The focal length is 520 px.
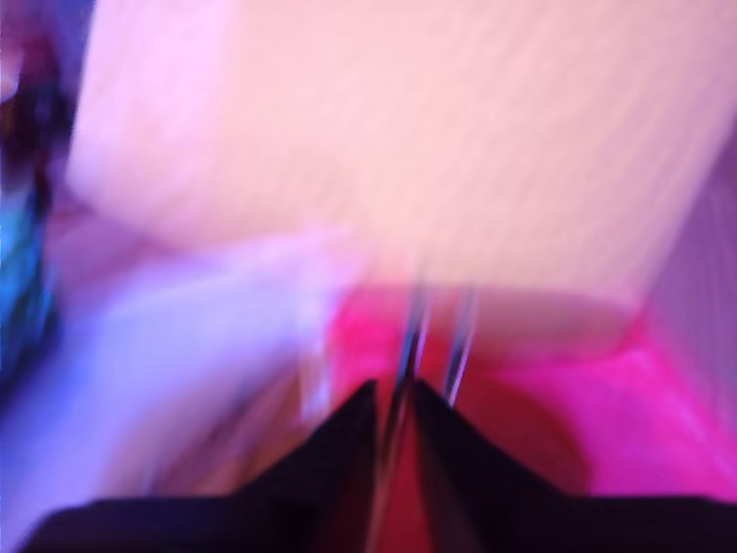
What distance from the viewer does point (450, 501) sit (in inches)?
3.44

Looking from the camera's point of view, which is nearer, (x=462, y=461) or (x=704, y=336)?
(x=462, y=461)

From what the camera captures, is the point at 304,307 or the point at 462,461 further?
the point at 304,307

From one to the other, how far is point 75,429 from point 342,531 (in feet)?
0.489

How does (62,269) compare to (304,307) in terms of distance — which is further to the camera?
(62,269)

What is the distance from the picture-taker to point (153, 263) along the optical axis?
0.274m

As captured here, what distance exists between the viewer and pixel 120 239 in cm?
29.4

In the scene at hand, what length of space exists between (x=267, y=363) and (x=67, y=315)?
0.099 meters

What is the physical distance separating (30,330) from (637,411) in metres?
0.244

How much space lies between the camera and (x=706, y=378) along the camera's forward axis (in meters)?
0.231

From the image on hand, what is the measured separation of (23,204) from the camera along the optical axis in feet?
0.709

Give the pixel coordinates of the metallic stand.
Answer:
[411, 334]

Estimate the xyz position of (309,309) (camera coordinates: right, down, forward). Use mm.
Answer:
(-32, 13, 249)

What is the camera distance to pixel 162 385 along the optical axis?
211 millimetres

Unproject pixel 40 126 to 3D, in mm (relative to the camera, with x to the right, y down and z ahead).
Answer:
(-196, -92, 306)

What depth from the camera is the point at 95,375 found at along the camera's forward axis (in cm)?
21.3

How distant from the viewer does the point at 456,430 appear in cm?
10.1

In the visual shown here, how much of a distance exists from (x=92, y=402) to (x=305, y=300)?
9.9cm
